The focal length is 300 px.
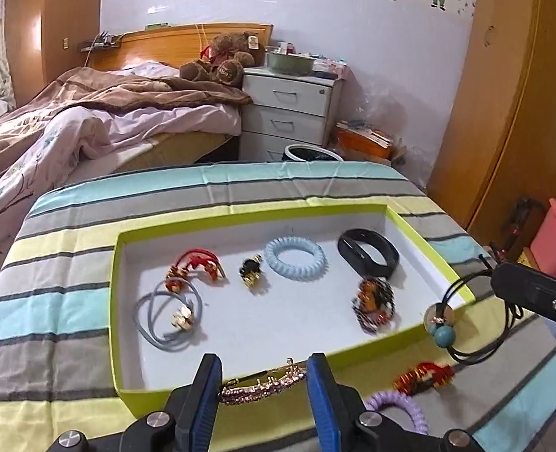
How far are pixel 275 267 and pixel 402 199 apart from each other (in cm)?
26.2

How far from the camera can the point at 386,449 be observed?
0.056m

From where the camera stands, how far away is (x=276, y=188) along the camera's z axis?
389 millimetres

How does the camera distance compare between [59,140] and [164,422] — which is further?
[59,140]

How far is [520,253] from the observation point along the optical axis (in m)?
0.820

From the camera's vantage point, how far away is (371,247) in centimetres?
30.5

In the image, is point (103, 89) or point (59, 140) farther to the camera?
point (103, 89)

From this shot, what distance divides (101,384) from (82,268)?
0.408ft

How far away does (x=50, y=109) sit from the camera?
117.9 centimetres

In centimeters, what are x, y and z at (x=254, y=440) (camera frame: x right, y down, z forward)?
(-1.3, 12.0, 13.8)

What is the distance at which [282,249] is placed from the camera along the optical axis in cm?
28.0

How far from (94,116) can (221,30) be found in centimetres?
121.1

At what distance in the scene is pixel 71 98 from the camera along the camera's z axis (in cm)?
136.3

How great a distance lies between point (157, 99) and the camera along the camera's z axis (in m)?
1.003

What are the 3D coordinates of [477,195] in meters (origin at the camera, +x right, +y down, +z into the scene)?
(0.674, -0.135, 0.863)

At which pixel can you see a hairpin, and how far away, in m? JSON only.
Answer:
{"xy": [262, 384], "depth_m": 0.111}

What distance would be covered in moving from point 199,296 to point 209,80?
1330 mm

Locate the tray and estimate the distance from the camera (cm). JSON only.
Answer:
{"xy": [112, 313], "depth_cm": 16.4}

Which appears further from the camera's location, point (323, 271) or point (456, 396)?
point (323, 271)

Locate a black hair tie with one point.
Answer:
[463,313]
